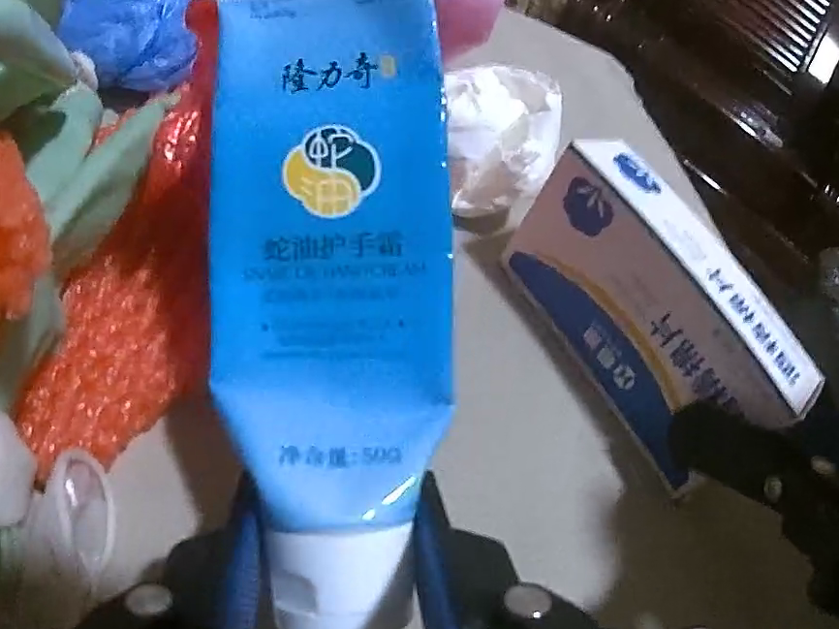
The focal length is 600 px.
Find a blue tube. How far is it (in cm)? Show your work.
Pixel: (329, 253)
Opposite edges: (211, 302), (450, 299)
Size in pixels = √((450 − 211)² + (302 − 299)²) = 239 px
True size ≈ 4.5 cm
Depth = focal length × true size ÷ size in pixels = 600 × 4.5 ÷ 239 = 11.3 cm
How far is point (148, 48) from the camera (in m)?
0.19
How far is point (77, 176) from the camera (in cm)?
11.7
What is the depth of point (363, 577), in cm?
9.9
